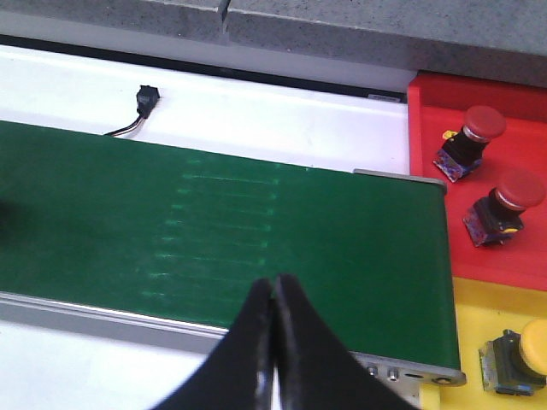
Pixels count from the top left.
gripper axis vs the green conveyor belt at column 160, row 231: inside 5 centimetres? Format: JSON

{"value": false}

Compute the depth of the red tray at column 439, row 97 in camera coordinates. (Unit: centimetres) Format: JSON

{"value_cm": 49.1}

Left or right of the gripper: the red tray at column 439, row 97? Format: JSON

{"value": "right"}

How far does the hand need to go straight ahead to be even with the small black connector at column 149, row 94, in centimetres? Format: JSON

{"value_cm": 39.5}

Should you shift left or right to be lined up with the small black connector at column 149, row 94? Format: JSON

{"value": "left"}

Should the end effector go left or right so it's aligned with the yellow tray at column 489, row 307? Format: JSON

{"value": "right"}

